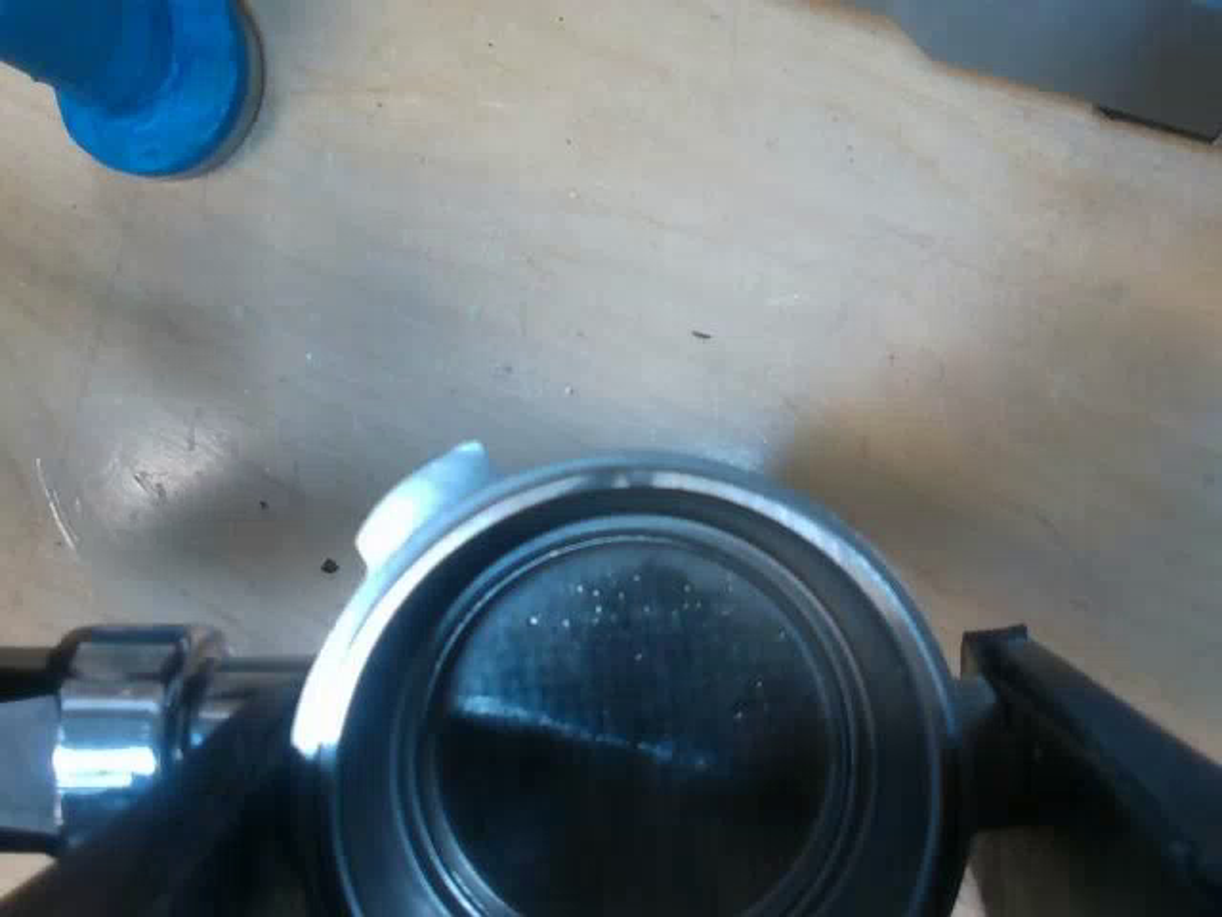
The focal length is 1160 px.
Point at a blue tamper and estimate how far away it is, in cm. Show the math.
Pixel: (153, 77)
Edges: (52, 88), (260, 88)
Apparent span = 260 - 52 = 208 px
Physical span ≈ 4.5 cm
Distance = focal length · physical span / apparent span = 1160 · 4.5 / 208 = 25.1 cm
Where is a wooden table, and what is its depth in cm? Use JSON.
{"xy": [632, 249], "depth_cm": 26.3}
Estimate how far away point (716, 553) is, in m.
0.116
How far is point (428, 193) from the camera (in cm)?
27.4
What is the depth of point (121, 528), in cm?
29.5
